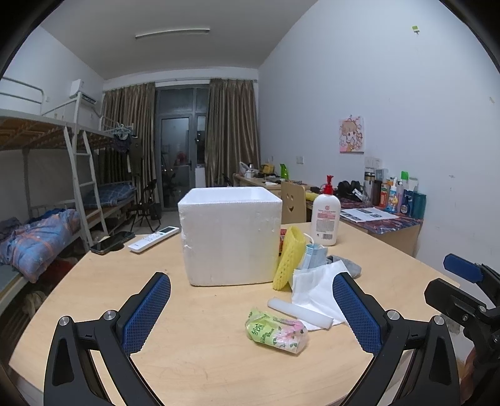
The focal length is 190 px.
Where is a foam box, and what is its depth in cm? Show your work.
Pixel: (230, 234)
Opposite edges: (181, 237), (279, 235)
Span in the image = √((279 − 181)² + (237 − 235)²) = 98 px
Physical span ≈ 16.6 cm
Depth = focal length × physical span / span in the image = 190 × 16.6 / 98 = 32.2 cm
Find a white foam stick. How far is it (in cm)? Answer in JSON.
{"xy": [290, 309], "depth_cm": 26.9}
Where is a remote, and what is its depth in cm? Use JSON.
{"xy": [153, 239], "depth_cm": 50.1}
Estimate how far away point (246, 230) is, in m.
0.32
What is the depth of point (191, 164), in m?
3.64
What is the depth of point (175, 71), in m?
2.85
